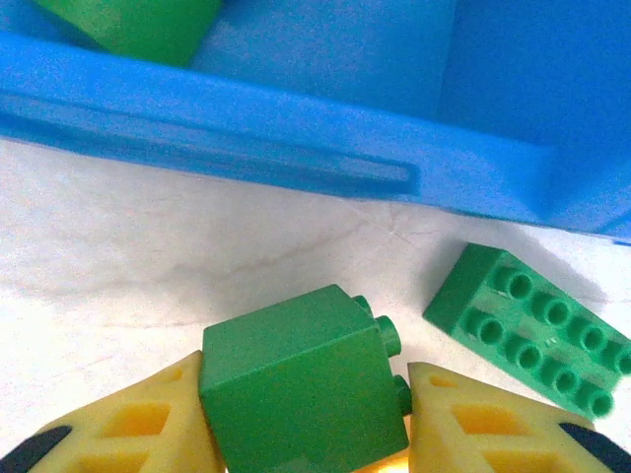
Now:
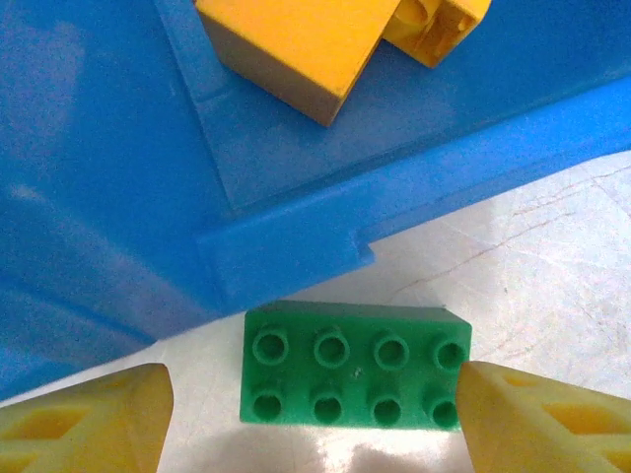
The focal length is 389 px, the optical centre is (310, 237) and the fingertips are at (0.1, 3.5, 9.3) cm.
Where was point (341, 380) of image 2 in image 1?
[536, 340]
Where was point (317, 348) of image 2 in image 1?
[550, 306]
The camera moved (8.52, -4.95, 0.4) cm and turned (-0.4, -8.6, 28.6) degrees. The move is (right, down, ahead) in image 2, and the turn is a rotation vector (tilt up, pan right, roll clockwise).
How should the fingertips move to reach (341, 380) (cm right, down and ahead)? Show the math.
In image 1: (536, 340)
Lens distortion: small
With the camera's turn undone = (536, 340) rotated by (0.4, 8.6, -28.6) degrees = (645, 199)
Parallax in x = 645 − 341 = 304 px
Pixels from centre = 645 − 310 = 335 px
Depth = (focal length × move right − pixels from centre × move ahead) / parallax = (389 × 8.52 − 335 × 0.4) / 304 = (3314.28 − 134) / 304 = 3180.28 / 304 = 10.5 cm
Right of the camera = (x − centre x) × depth / focal length = (341 − 310) × 10.5 / 389 = 0.8 cm
Down from the camera = (y − centre y) × depth / focal length = (380 − 237) × 10.5 / 389 = 3.9 cm
Offset = (right, down, depth) − fingertips = (0.8, 3.9, 10.5) − (0.1, 3.5, 9.3) = (0.7, 0.4, 1.2) cm
Between the fingers? maybe
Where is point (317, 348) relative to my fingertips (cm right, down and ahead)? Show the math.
In image 1: (550, 306)
Lens distortion: small
With the camera's turn undone = (550, 306) rotated by (0.4, 8.6, -28.6) degrees = (641, 158)
Parallax in x = 641 − 317 = 324 px
Pixels from centre = 641 − 310 = 331 px
Depth = (focal length × move right − pixels from centre × move ahead) / parallax = (389 × 8.52 − 331 × 0.4) / 324 = (3314.28 − 132.4) / 324 = 3181.88 / 324 = 9.8 cm
Right of the camera = (x − centre x) × depth / focal length = (317 − 310) × 9.8 / 389 = 0.2 cm
Down from the camera = (y − centre y) × depth / focal length = (348 − 237) × 9.8 / 389 = 2.8 cm
Offset = (right, down, depth) − fingertips = (0.2, 2.8, 9.8) − (0.1, 3.5, 9.3) = (0.1, -0.7, 0.5) cm
Between the fingers? maybe
